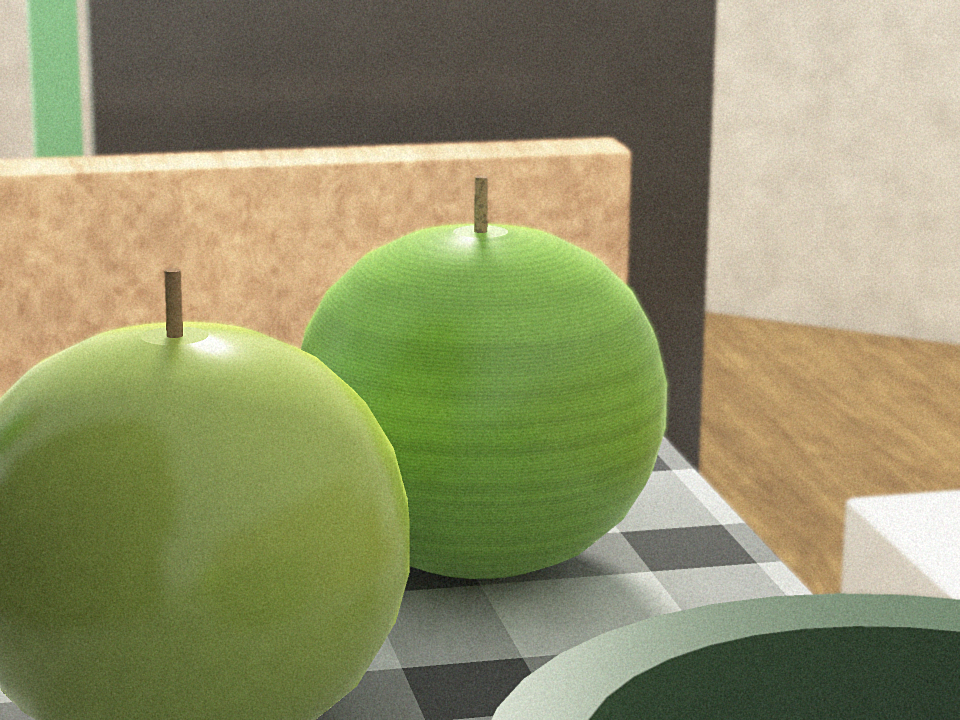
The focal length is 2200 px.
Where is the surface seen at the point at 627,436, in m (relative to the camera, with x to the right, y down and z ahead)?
(0.026, 0.014, 0.389)

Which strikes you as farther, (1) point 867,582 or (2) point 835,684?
(1) point 867,582

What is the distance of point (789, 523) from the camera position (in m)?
3.007

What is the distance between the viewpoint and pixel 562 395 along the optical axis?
1.242ft

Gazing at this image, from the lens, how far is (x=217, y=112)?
1.754m

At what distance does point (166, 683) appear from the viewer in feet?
1.016

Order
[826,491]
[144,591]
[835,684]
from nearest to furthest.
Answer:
[835,684], [144,591], [826,491]

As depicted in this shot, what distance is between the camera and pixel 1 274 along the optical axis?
1.599m

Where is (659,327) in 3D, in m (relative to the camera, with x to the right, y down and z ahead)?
(0.154, -0.028, 1.890)

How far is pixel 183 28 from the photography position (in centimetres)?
172.9

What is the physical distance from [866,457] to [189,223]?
184.9 centimetres

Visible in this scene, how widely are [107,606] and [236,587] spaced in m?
0.018

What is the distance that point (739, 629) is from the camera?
26.9 cm

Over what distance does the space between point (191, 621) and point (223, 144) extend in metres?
1.480

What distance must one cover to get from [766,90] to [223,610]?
12.022 ft

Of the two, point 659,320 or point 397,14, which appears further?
point 659,320

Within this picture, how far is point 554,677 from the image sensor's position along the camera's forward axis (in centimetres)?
25.6

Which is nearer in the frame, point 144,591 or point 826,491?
point 144,591

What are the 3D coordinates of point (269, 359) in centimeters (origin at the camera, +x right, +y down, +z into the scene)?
(-3.1, 0.0, 32.7)

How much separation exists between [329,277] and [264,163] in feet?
0.329

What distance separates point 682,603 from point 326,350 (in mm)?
79

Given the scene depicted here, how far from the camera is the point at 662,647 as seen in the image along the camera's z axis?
264 mm

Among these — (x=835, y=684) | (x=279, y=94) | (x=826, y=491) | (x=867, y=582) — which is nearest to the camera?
(x=835, y=684)
